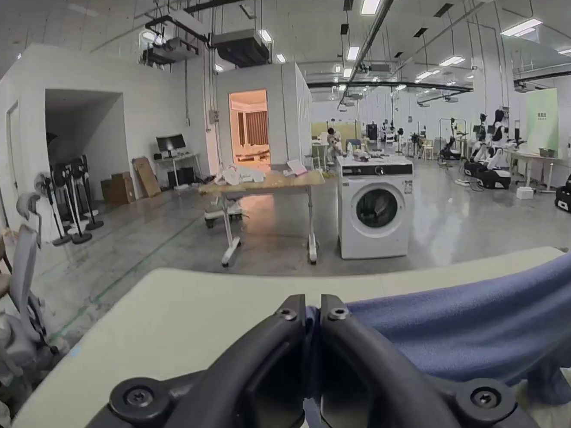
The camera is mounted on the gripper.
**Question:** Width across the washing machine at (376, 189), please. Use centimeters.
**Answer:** Width-wise, the washing machine at (376, 189) comes in at 62.3 centimeters.

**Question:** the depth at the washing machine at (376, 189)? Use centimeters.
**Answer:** The depth of the washing machine at (376, 189) is 195.3 centimeters.

